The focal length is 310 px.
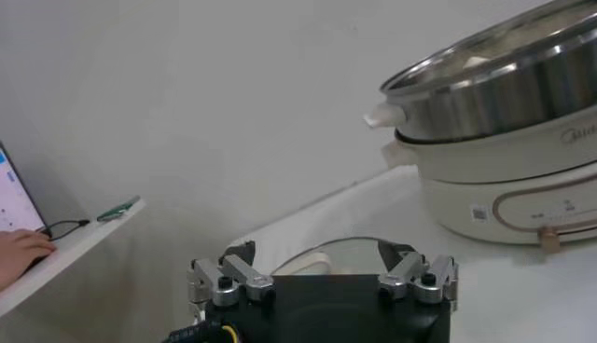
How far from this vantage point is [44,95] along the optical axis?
0.692 metres

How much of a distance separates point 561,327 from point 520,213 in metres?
0.109

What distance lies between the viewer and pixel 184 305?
86.3 cm

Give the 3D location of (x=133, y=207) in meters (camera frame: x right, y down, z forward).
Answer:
(-0.345, 0.068, 0.626)

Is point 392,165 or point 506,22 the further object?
point 506,22

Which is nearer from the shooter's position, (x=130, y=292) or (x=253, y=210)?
(x=253, y=210)

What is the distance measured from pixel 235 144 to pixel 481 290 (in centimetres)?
56.9

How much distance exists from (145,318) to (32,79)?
0.675 m

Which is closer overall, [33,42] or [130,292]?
[33,42]

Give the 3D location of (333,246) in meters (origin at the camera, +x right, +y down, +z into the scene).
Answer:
(0.056, 0.126, 0.535)

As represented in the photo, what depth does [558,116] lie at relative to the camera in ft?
0.894

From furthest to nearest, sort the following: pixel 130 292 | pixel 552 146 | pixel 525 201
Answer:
pixel 130 292 > pixel 525 201 > pixel 552 146

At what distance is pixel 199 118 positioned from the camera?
2.335 ft

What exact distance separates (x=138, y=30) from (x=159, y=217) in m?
0.441

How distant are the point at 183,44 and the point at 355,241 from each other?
551 millimetres

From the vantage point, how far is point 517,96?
10.94 inches

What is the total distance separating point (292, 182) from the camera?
758 mm

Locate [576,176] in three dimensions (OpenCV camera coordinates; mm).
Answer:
(261, 2, 289)

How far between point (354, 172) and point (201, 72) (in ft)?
1.391

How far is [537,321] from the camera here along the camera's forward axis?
27.3 centimetres

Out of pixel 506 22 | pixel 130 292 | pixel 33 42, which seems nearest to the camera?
pixel 506 22

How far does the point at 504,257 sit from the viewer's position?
1.145 feet

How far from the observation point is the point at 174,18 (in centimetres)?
65.1
